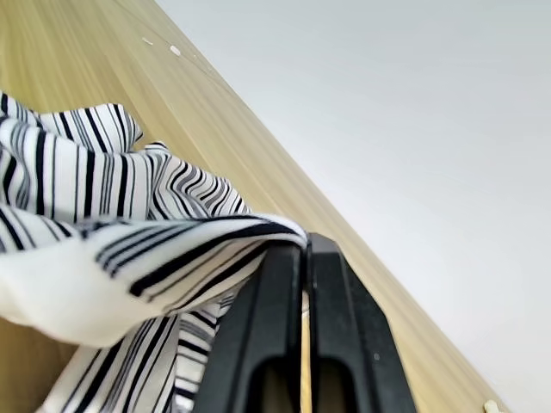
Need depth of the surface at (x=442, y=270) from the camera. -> Estimated at 57.8 cm.
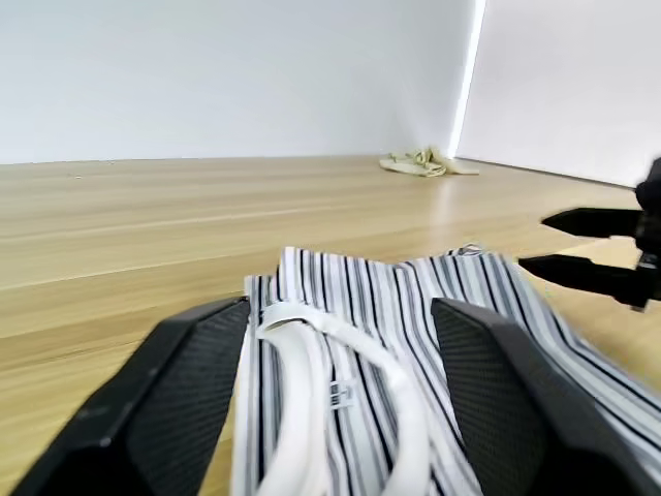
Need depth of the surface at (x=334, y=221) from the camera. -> Estimated at 44.0 cm.
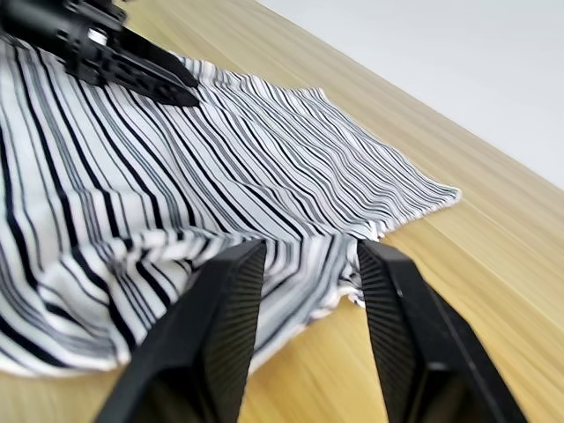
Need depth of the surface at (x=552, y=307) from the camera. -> Estimated at 25.9 cm.
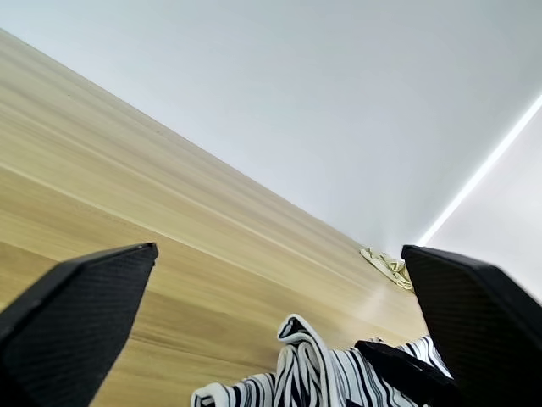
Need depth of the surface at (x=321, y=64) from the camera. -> Estimated at 56.3 cm.
